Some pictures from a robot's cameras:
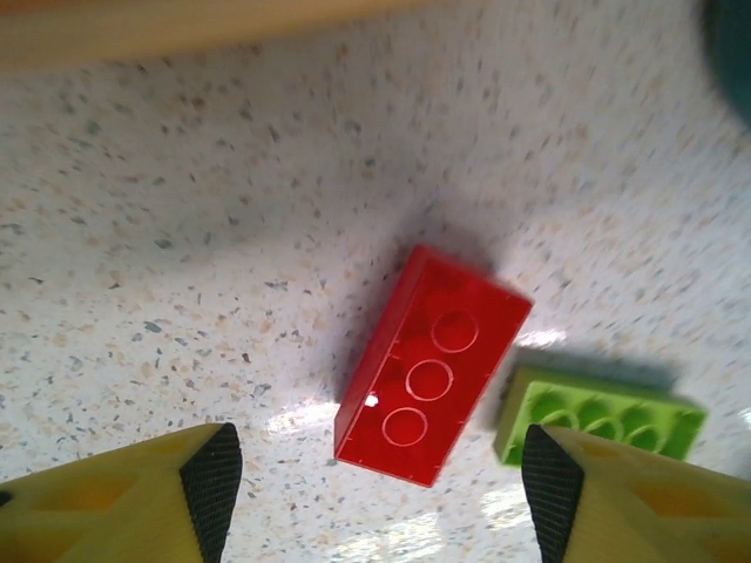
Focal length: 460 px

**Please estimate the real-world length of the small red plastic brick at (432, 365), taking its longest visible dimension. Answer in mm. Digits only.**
66

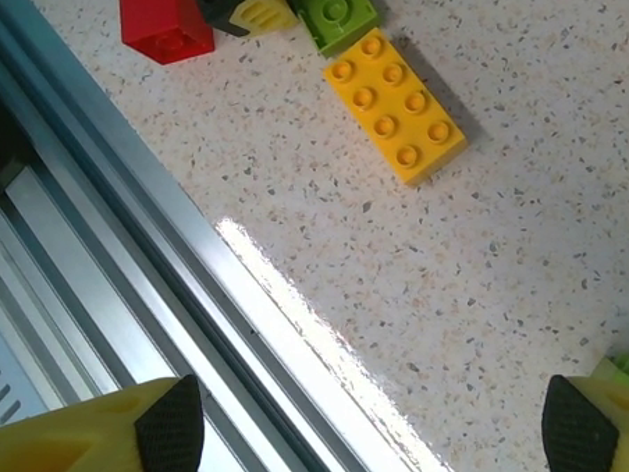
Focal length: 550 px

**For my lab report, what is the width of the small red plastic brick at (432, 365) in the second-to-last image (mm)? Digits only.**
36

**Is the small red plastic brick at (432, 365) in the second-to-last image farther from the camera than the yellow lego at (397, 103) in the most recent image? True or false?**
false

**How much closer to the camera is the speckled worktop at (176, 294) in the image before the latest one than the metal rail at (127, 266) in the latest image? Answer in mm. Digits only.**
145

